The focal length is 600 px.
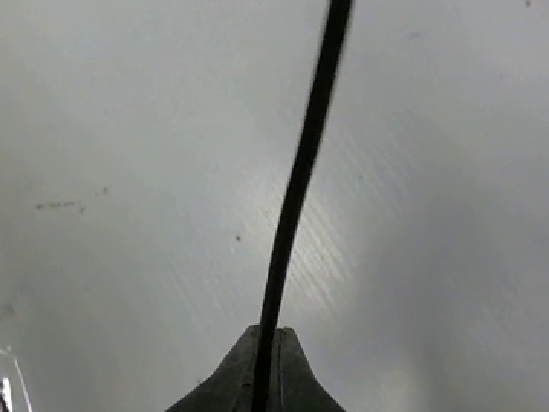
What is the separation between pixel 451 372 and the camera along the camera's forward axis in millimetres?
250

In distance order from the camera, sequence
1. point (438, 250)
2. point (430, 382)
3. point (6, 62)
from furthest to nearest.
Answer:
point (6, 62), point (438, 250), point (430, 382)

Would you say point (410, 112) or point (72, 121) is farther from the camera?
point (72, 121)

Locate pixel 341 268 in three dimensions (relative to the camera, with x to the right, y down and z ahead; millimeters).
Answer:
(31, 29, 278)

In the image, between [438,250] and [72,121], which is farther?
[72,121]

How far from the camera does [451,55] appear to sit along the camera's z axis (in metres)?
0.315

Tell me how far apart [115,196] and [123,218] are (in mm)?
14

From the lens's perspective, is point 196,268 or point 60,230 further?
point 60,230

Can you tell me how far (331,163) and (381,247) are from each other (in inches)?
2.01

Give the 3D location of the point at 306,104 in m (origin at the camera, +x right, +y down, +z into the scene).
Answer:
(0.017, -0.051, 0.315)

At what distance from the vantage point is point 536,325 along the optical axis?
25.2 centimetres

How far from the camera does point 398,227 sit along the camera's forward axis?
28.2cm

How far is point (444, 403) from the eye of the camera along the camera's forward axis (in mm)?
246

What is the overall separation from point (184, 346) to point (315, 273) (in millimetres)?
70

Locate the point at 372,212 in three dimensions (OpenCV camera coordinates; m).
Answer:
(0.047, 0.003, 0.287)

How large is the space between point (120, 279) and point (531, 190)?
201 millimetres

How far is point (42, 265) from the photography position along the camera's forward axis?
1.006 ft

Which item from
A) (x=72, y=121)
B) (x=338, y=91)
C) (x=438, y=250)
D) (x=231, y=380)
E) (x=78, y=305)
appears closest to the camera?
(x=231, y=380)

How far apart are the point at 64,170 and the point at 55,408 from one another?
0.125 meters

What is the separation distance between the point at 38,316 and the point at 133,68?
0.480ft

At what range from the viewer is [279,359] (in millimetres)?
115

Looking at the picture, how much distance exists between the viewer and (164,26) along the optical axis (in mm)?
357

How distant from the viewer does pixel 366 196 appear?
291 millimetres
